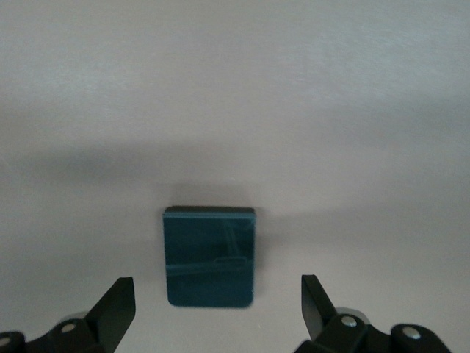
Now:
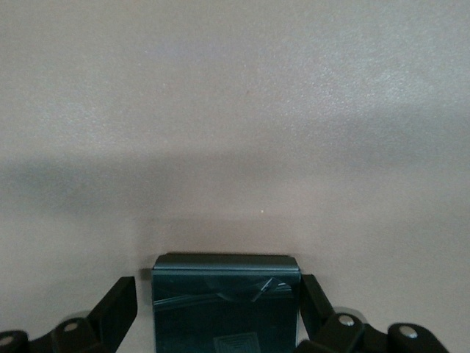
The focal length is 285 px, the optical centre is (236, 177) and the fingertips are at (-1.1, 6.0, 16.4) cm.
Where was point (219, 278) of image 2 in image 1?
[205, 220]
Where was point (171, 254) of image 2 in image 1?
[175, 207]
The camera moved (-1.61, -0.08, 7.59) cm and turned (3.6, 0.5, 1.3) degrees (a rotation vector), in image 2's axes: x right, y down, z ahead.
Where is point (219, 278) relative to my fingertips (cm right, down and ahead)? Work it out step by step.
Same point in image 1: (205, 220)
Lens distortion: small
With the camera's turn undone = (205, 220) rotated by (-3.6, -0.5, -1.3) degrees = (203, 239)
Shift in y = 239 - 278 = -39 px
Pixels from centre = 239 - 177 = 62 px
Depth = (focal length * move down - pixels from centre * move ahead) / shift = (285 * (-0.08) - 62 * 7.59) / (-39) = (-22.8 - 470.58) / (-39) = -493.38 / (-39) = 12.7 cm
Right of the camera = (x - centre x) * depth / focal length = (219 - 236) * 12.7 / 285 = -0.8 cm
Down from the camera = (y - centre y) * depth / focal length = (278 - 177) * 12.7 / 285 = 4.5 cm
From the fingertips = (right, down, depth) - fingertips = (-0.8, 4.5, 12.7) - (-1.1, 6.0, 16.4) = (0.3, -1.5, -3.7) cm
Would closing now pinch that exact spot? no
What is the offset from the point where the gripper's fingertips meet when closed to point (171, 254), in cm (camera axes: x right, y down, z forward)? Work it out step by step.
Same point in image 1: (175, 207)
Lens distortion: small
With the camera's turn undone = (175, 207) rotated by (-3.6, -0.5, -1.3) degrees = (173, 227)
Shift in y = 227 - 254 = -27 px
Pixels from centre = 227 - 177 = 50 px
Depth = (focal length * move down - pixels from centre * move ahead) / shift = (285 * (-0.08) - 50 * 7.59) / (-27) = (-22.8 - 379.5) / (-27) = -402.3 / (-27) = 14.9 cm
Right of the camera = (x - centre x) * depth / focal length = (171 - 236) * 14.9 / 285 = -3.4 cm
Down from the camera = (y - centre y) * depth / focal length = (254 - 177) * 14.9 / 285 = 4.0 cm
From the fingertips = (right, down, depth) - fingertips = (-3.4, 4.0, 14.9) - (-1.1, 6.0, 16.4) = (-2.3, -2.0, -1.5) cm
Would closing now pinch that exact spot? no
